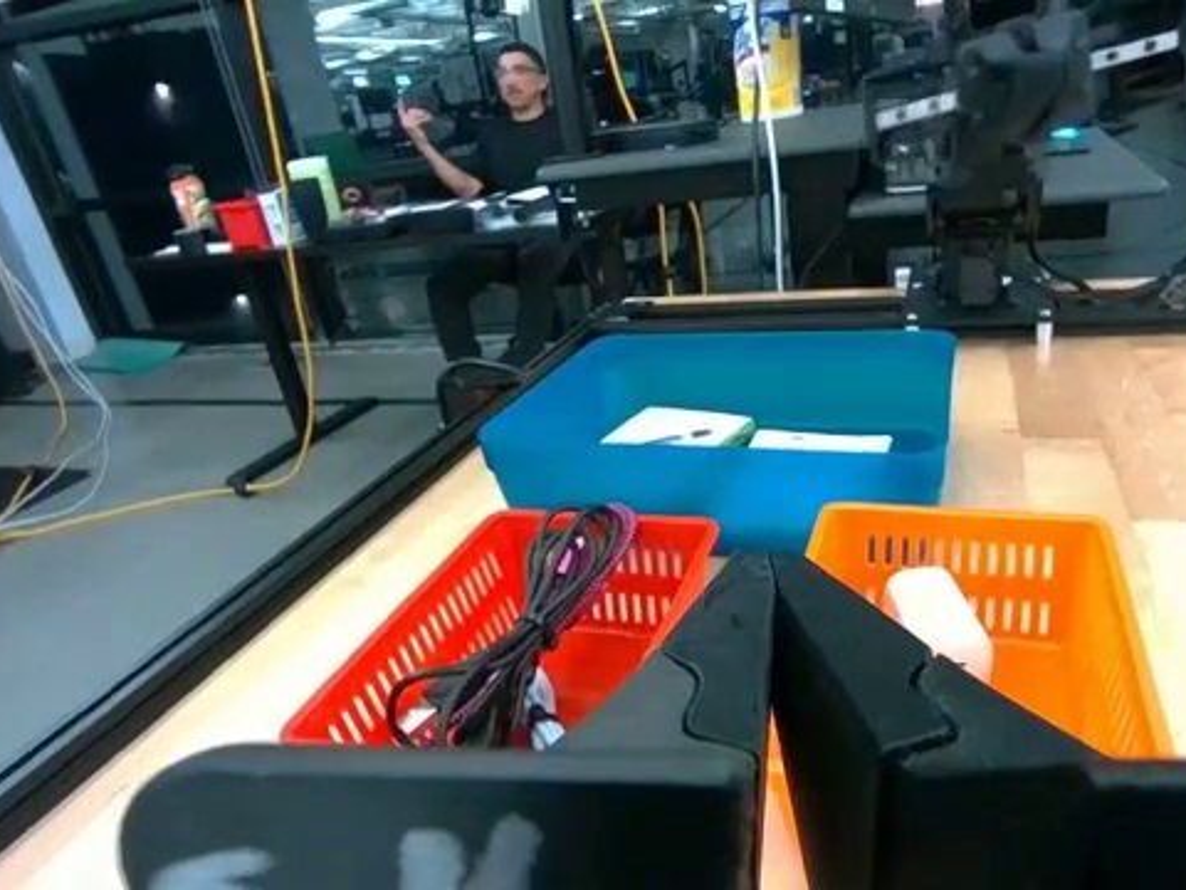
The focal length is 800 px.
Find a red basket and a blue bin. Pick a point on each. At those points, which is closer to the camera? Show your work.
Red basket: pixel (458, 614), depth ≈ 34.8 cm
Blue bin: pixel (848, 381), depth ≈ 53.9 cm
Compare the depths: 34.8 < 53.9
Answer: red basket
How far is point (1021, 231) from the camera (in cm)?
64.8
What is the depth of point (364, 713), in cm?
29.4
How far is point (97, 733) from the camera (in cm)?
33.8
